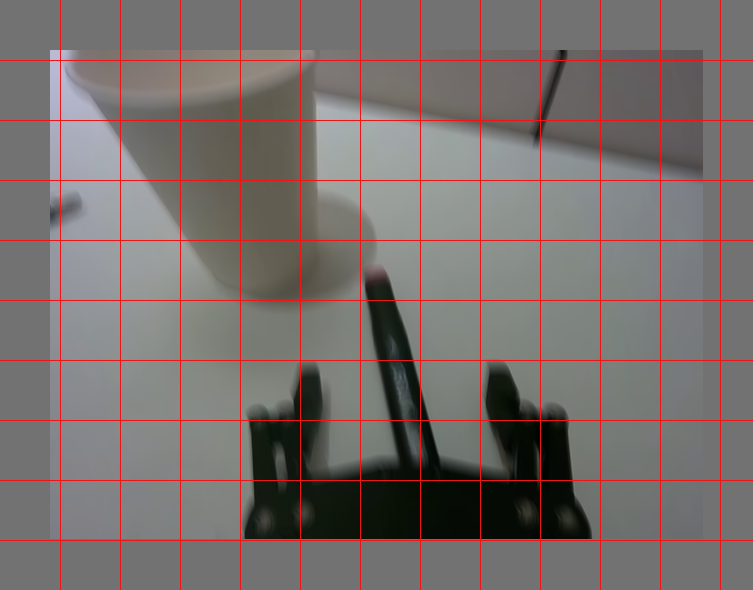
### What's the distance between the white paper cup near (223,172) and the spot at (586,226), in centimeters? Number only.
22.1

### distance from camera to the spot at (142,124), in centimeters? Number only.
13.1

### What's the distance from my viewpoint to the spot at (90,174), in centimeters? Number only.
28.7

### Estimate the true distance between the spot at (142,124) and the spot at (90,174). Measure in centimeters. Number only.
20.6

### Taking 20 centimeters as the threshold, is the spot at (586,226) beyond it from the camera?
yep

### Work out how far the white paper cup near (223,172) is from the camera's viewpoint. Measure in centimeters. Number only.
15.0

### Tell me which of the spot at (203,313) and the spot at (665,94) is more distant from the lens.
spot at (665,94)

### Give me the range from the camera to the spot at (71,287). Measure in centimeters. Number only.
22.3

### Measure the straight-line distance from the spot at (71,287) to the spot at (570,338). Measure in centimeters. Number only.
27.4

